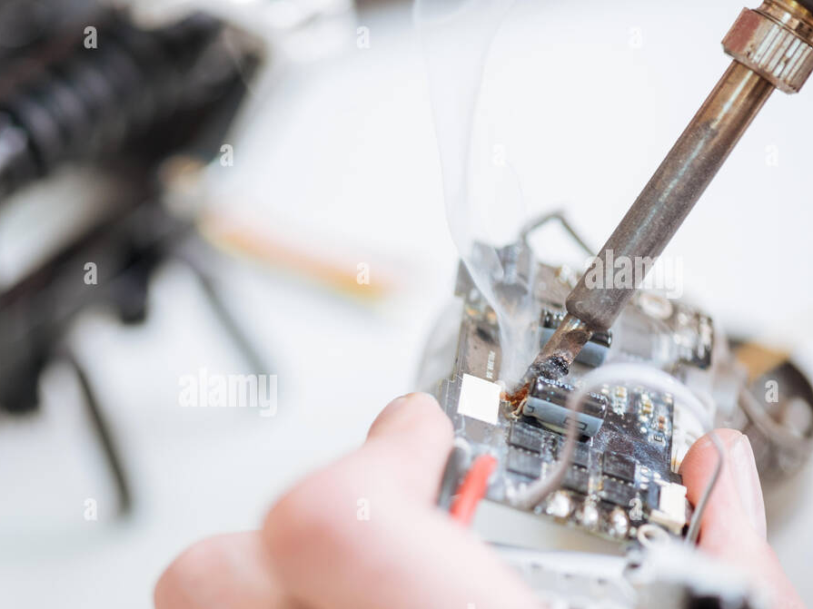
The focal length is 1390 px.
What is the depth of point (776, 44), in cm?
18.0
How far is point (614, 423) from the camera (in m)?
0.21
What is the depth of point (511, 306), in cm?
21.9
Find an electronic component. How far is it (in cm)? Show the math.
Pixel: (605, 419)
Endpoints: (456, 320), (689, 506)
Span in the image = √((689 − 456)² + (506 − 320)²) = 298 px
Real span ≈ 4.4 cm
Depth = focal length × real span / span in the image = 1390 × 4.4 / 298 = 20.5 cm
